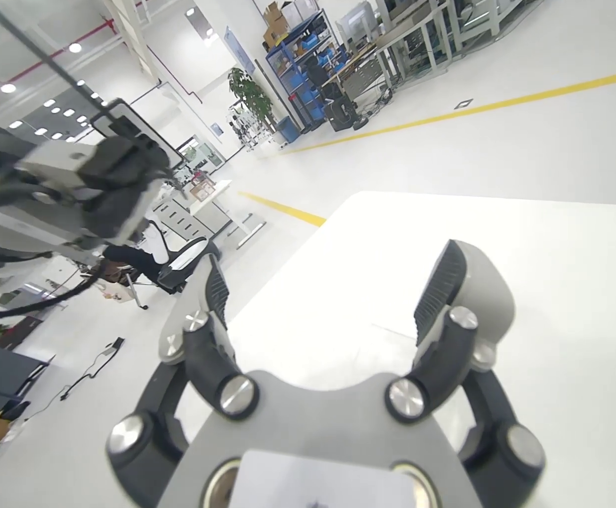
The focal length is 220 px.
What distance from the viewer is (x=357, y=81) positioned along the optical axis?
3.603 metres

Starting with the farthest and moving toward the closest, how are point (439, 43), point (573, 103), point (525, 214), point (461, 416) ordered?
point (439, 43)
point (573, 103)
point (525, 214)
point (461, 416)

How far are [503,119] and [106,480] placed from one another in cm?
362.6

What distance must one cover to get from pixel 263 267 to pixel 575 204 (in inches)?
80.28

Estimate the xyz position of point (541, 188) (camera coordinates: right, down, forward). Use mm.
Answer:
(1133, -320, 974)

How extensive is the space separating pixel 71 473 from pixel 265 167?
504.5 cm

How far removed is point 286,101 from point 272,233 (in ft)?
14.024

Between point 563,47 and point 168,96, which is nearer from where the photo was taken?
point 563,47

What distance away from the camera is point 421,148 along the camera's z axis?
5.987ft

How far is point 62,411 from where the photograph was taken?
8.521 ft

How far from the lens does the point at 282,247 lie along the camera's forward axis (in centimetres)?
217.3

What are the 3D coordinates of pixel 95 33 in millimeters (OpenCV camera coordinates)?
(-5736, -6017, 5997)

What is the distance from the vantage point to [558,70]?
55.42 inches

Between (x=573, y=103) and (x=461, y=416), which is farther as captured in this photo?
(x=573, y=103)

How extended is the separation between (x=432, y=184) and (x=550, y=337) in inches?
60.18

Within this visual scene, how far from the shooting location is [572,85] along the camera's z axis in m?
1.245

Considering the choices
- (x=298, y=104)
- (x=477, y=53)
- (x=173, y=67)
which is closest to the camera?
(x=477, y=53)

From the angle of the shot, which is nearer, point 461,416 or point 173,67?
point 461,416

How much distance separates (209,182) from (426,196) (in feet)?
9.417

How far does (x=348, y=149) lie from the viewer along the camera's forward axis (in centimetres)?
291.1

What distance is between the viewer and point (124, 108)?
7.79 inches

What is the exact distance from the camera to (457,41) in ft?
8.624

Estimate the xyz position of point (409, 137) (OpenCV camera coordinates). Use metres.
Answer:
(1.030, -1.183, 2.088)
